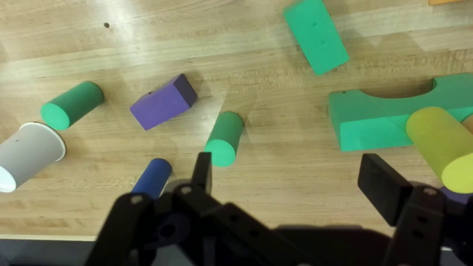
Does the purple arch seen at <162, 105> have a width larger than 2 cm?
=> Yes.
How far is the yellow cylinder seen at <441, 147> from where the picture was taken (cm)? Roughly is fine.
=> Approximately 21 cm.
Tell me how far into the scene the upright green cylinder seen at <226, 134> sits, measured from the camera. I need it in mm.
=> Approximately 325 mm.
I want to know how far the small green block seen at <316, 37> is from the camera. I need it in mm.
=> Approximately 274 mm.
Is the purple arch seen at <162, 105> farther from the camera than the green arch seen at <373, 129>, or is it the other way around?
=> The purple arch.
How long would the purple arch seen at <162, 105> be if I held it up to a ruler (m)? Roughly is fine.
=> Approximately 0.08 m.
